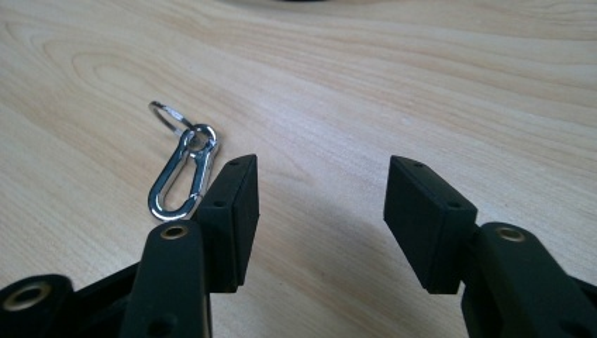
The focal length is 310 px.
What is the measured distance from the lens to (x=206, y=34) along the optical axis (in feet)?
0.61

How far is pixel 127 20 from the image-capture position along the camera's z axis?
0.656ft

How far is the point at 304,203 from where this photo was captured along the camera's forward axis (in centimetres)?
13.2

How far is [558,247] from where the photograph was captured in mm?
113

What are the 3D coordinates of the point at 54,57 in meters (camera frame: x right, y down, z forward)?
(-0.155, -0.071, 0.193)

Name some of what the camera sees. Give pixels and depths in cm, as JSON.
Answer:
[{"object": "carabiner", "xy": [182, 172], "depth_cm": 14.6}]

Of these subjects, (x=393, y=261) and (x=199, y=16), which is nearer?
(x=393, y=261)

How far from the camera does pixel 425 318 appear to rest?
0.11 meters

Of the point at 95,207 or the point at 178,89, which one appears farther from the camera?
the point at 178,89

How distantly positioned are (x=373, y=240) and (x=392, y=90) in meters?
0.07

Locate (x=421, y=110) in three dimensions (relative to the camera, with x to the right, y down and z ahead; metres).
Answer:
(0.059, -0.028, 0.145)

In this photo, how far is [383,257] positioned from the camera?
11.9 centimetres

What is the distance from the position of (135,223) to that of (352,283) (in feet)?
0.32

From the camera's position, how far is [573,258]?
11.1 cm

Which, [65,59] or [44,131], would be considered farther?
[65,59]

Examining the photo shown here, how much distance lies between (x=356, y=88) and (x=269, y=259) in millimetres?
93

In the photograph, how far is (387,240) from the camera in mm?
121

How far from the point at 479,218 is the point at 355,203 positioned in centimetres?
4.9
